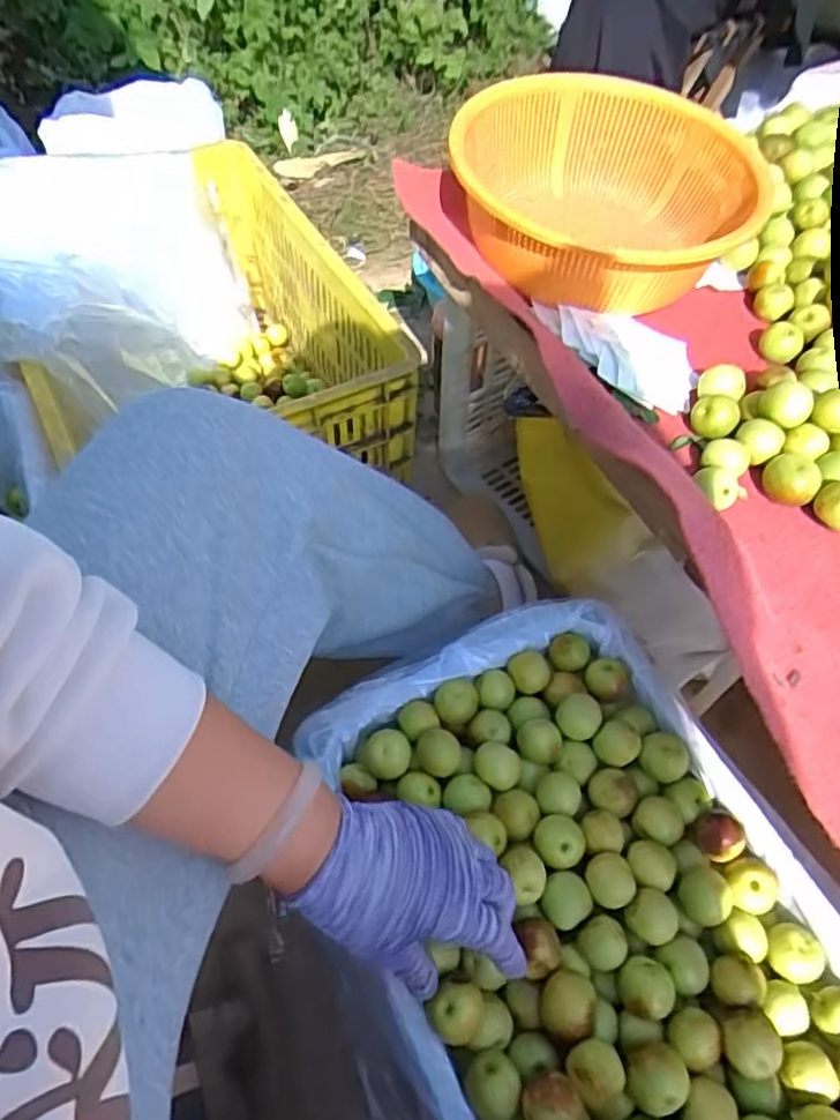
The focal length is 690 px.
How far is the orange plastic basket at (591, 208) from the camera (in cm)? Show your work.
Endpoints: (459, 186), (773, 186)
Actual span ≈ 27.3 cm
Apparent span = 773 − 459 = 314 px
Distance = focal length × actual span ÷ apparent span = 690 × 27.3 ÷ 314 = 60.0 cm
